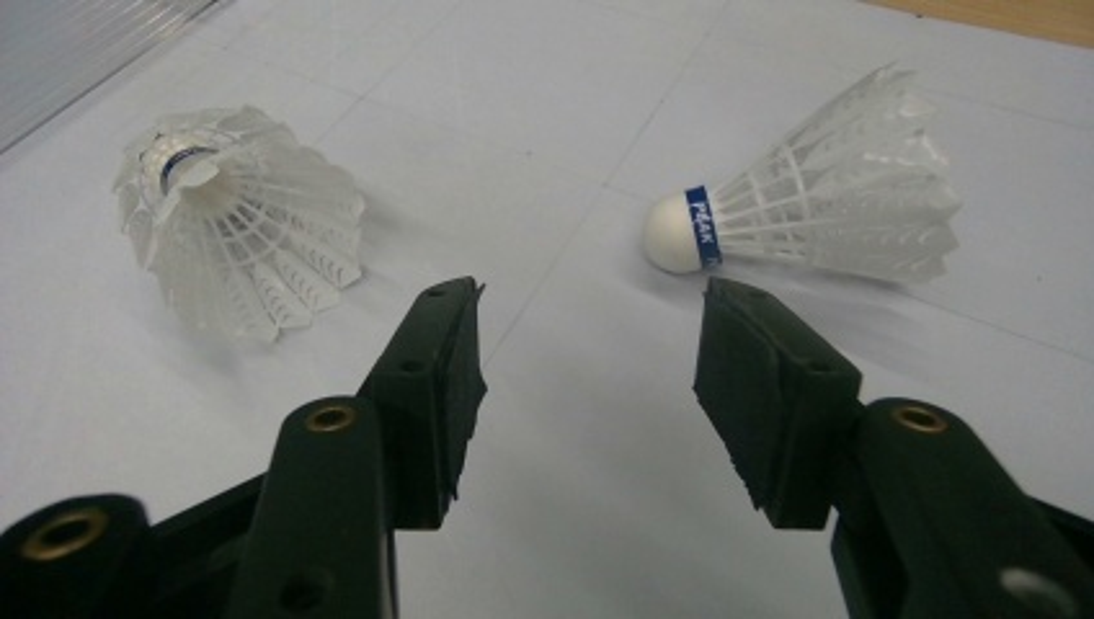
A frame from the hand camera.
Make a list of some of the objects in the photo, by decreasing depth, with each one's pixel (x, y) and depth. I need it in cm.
white shuttlecock: [246, 230], 21.1 cm
white shuttlecock: [860, 186], 14.7 cm

